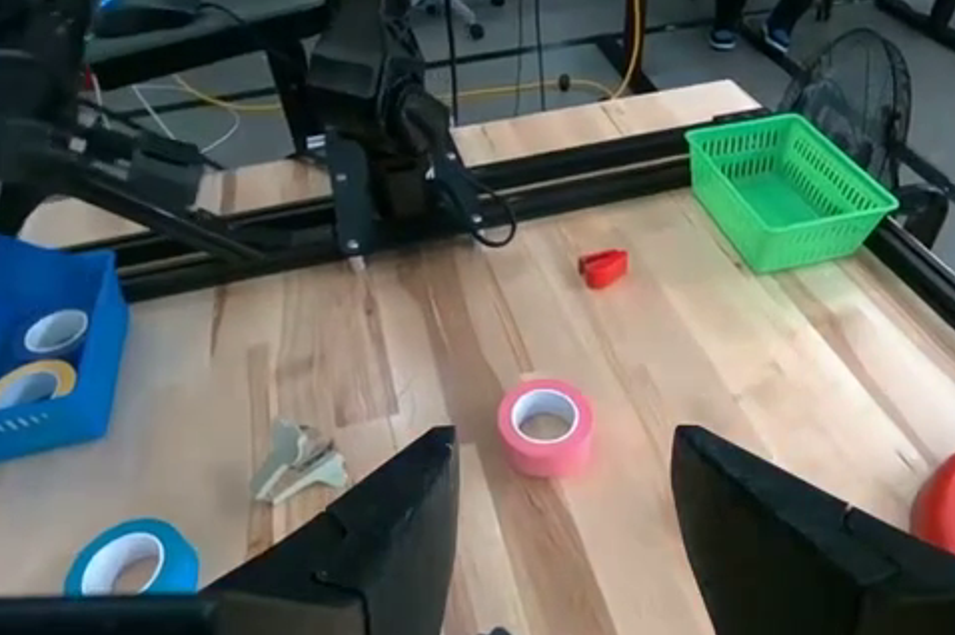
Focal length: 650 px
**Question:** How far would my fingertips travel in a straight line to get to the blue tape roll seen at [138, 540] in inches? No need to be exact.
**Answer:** Approximately 14 inches

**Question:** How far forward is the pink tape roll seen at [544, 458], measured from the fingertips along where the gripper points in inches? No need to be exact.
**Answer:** Approximately 10 inches

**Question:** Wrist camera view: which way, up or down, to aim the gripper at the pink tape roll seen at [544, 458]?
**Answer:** Down

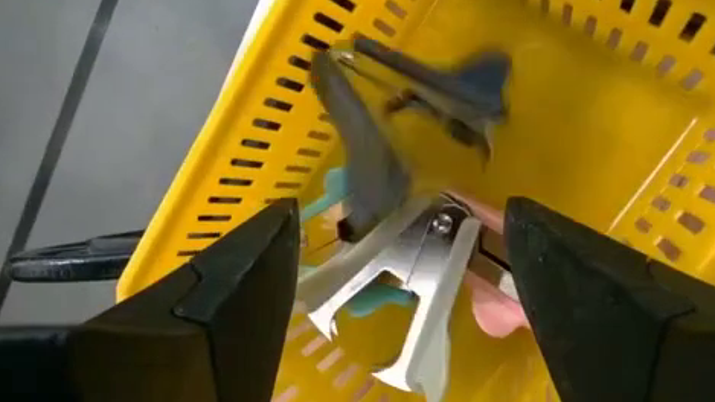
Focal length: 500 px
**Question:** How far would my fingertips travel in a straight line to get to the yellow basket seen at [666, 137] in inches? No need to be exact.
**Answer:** Approximately 3 inches

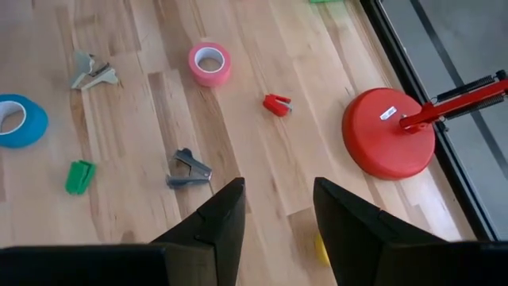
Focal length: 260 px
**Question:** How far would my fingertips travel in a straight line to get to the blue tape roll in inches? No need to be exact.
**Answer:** Approximately 14 inches

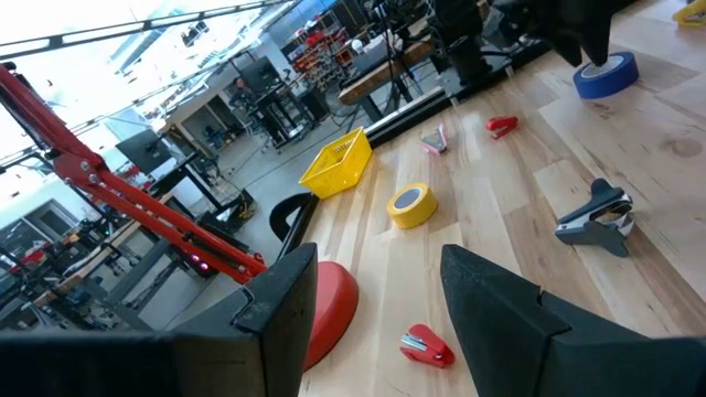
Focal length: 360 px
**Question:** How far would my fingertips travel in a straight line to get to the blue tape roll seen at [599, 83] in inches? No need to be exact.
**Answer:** Approximately 17 inches

